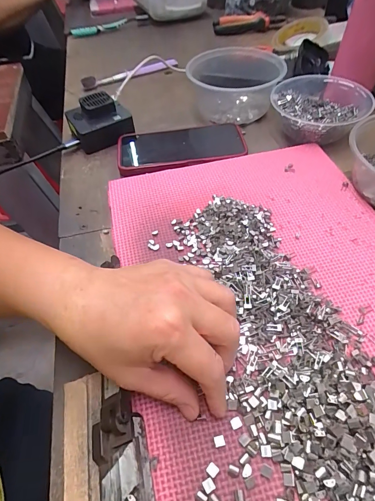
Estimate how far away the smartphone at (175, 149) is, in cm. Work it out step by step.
Edge pixels: (117, 158), (243, 136)
Real size across the view ≈ 17.1 cm
Size in the image = √((243 - 117)² + (158 - 136)²) = 128 px
Focal length ≈ 320 px
Distance = focal length × real size / size in the image = 320 × 17.1 / 128 = 42.8 cm
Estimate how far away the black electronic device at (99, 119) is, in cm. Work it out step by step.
Edge pixels: (73, 136), (122, 105)
Real size across the view ≈ 8.2 cm
Size in the image = √((122 - 73)² + (136 - 105)²) = 58 px
Distance = focal length × real size / size in the image = 320 × 8.2 / 58 = 45.2 cm
